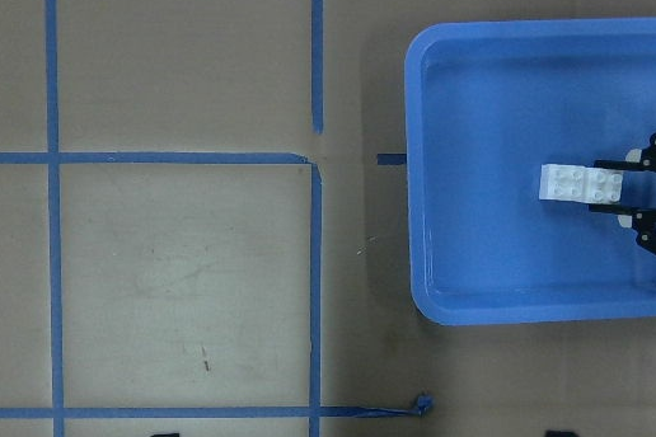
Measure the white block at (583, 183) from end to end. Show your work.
Physical size ≈ 7.1 cm
Opposite edges: (541, 180), (621, 187)
Apparent size = √((621 - 541)² + (187 - 180)²) = 80 px
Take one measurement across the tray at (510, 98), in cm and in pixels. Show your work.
Physical size ≈ 26.3 cm
Opposite edges: (563, 20), (570, 320)
Apparent size = √((570 - 563)² + (320 - 20)²) = 300 px
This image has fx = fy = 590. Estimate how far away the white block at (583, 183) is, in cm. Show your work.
Depth = focal length × physical size / apparent size = 590 × 7.1 / 80 = 52.4 cm
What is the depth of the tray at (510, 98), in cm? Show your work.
Depth = focal length × physical size / apparent size = 590 × 26.3 / 300 = 51.7 cm
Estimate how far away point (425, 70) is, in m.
0.535
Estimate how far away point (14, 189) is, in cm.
53.9
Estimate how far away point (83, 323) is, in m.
0.548
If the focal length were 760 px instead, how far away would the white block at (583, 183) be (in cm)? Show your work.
Depth = focal length × physical size / apparent size = 760 × 7.1 / 80 = 67.5 cm
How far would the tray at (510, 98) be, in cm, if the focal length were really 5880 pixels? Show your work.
Depth = focal length × physical size / apparent size = 5880 × 26.3 / 300 = 515.5 cm
